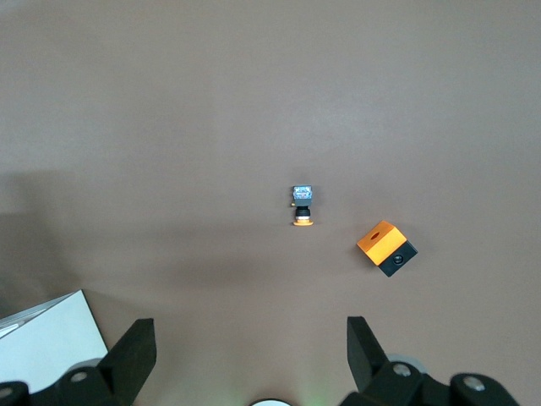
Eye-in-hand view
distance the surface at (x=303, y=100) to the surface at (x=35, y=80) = 21 inches
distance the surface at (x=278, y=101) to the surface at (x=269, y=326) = 18 inches
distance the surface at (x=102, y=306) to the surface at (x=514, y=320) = 34 inches
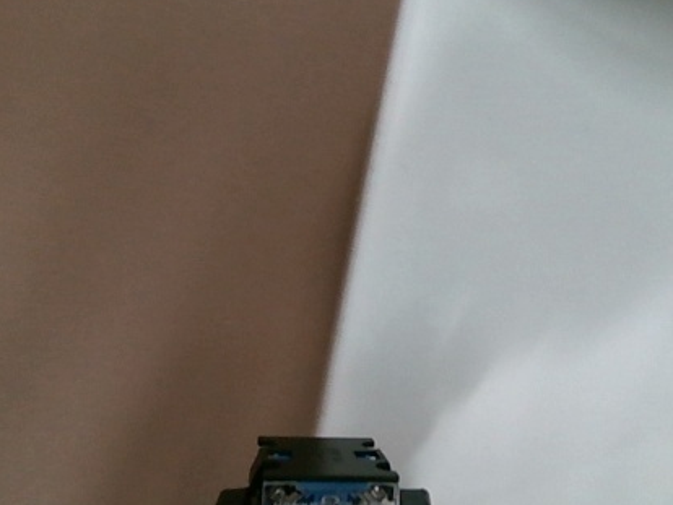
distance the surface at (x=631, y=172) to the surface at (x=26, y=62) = 11 inches
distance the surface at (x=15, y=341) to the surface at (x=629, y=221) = 12 inches
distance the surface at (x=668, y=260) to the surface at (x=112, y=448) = 12 inches
